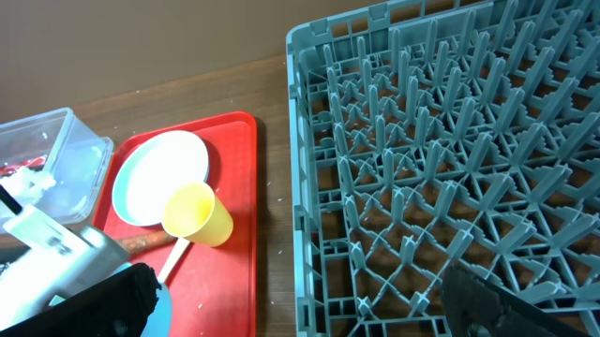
<question>To pick up the yellow cup near <199, 209>, how wide is it across? A rough figure will do.</question>
<answer>approx. 9 centimeters</answer>
